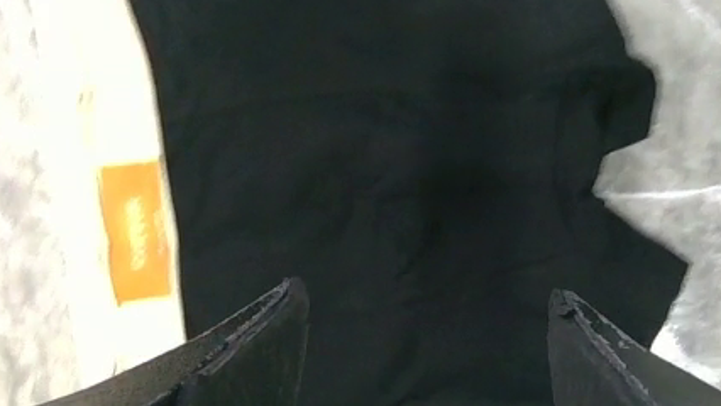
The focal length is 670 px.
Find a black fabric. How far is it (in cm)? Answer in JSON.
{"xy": [371, 68], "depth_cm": 25.3}
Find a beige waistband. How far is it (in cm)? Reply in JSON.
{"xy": [100, 119], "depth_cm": 27.1}
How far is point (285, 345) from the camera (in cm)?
13.2
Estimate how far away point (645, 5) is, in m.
0.255
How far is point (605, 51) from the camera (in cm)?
22.6
